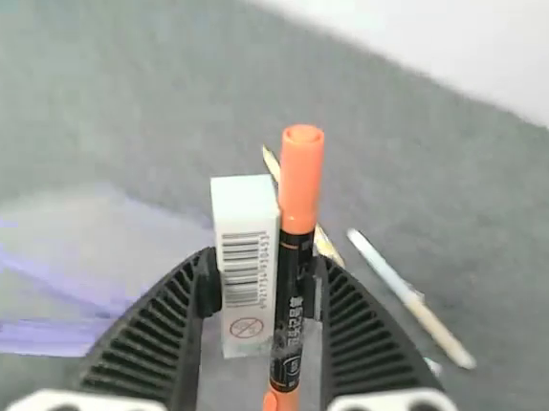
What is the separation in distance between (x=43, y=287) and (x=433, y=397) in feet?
1.195

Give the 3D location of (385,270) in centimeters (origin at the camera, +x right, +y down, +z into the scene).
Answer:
(10.3, 6.0, 39.6)

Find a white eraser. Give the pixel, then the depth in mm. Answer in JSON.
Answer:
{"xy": [245, 245], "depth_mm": 119}

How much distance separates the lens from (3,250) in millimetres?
376

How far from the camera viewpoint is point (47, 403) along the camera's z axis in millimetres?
73

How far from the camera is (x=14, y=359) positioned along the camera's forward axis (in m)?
0.341

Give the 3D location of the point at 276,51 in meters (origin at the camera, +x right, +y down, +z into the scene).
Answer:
(0.003, -0.182, 0.506)

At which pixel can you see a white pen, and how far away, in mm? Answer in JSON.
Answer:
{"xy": [404, 292], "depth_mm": 388}

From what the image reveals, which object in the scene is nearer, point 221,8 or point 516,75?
point 516,75

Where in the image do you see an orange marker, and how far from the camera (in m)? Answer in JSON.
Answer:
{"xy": [296, 187], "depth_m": 0.110}

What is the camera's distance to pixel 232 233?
4.59 inches

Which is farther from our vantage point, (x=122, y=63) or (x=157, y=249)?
(x=122, y=63)

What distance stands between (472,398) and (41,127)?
46.2 cm

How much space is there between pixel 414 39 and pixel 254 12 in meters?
0.195

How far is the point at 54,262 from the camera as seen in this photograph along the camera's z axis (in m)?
0.375

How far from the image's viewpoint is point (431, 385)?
0.269 feet

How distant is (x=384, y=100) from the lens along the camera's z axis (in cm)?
49.0

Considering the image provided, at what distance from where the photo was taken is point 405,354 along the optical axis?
0.293ft

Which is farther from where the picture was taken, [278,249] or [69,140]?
[69,140]

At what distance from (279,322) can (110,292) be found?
0.889 ft
